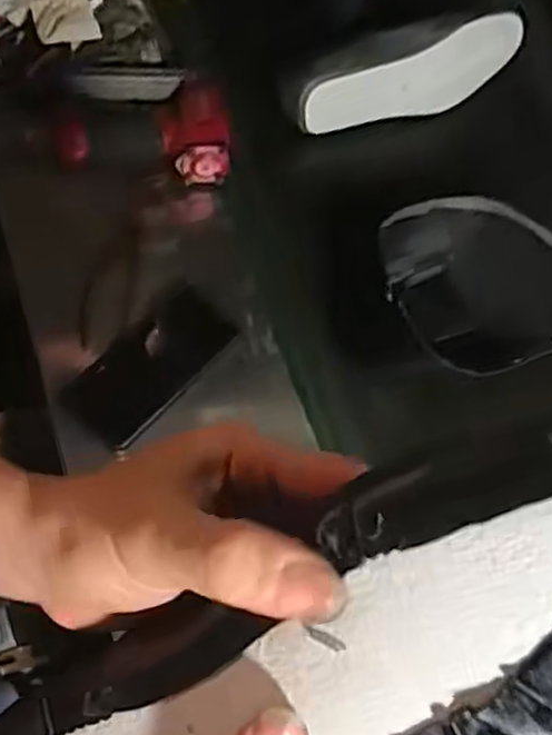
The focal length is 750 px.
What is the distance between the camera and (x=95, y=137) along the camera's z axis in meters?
0.82

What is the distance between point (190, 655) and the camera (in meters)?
0.23

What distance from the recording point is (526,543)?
190 mm

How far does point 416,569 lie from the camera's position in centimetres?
19.6

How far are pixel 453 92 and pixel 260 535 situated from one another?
0.85 meters

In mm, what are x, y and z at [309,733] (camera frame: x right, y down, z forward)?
(10, 104, 202)

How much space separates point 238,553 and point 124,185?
658 millimetres

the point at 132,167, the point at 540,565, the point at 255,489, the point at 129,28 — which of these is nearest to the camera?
the point at 540,565

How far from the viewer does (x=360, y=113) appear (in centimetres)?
92.9

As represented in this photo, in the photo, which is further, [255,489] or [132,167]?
[132,167]

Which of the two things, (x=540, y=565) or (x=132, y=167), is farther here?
(x=132, y=167)

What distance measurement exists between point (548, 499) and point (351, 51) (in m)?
0.79

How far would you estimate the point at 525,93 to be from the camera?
96.1 centimetres

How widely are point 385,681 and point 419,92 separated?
0.84 meters

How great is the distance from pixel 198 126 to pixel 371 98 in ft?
0.75

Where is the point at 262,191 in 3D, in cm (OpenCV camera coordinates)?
(-2.0, -18.7, 87.5)

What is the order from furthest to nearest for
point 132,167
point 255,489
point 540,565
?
point 132,167 → point 255,489 → point 540,565

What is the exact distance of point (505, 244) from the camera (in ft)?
2.79

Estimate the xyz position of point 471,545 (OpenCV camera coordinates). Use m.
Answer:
(0.049, 0.046, 0.193)

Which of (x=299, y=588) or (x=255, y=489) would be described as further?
(x=255, y=489)

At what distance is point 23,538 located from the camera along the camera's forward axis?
0.768 ft

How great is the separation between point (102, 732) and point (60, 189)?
67.0 cm

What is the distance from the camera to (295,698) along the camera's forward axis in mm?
205
